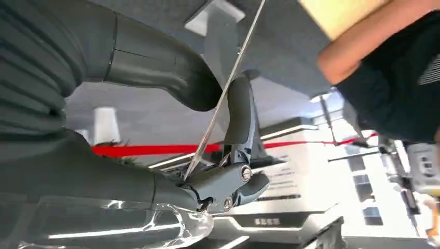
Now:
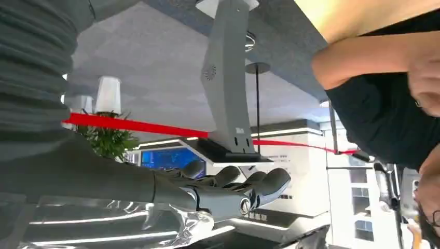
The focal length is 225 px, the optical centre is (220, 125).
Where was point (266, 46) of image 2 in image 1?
[256, 53]
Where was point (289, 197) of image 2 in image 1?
[298, 196]
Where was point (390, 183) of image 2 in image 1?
[398, 164]
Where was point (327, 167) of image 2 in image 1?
[329, 160]
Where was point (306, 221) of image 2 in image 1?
[318, 217]
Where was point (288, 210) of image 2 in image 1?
[298, 209]
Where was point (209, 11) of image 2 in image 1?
[200, 29]
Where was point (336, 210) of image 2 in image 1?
[344, 201]
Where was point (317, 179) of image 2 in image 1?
[320, 173]
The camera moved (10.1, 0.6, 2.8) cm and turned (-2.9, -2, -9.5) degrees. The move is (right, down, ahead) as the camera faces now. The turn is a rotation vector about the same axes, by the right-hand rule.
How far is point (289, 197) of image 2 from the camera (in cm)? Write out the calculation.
In image 1: (298, 196)
Lens distortion: small
Without the rotation = (298, 196) rotated by (2.9, 2, 9.5) degrees = (294, 197)
Shift in x = 294 − 289 = 5 px, too small to triangulate
Estimated depth ≈ 548.4 cm
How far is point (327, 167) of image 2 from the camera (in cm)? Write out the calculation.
In image 1: (329, 160)
Lens distortion: small
Without the rotation = (329, 160) rotated by (2.9, 2, 9.5) degrees = (331, 167)
Shift in x = 331 − 327 = 4 px, too small to triangulate
Estimated depth ≈ 591.8 cm
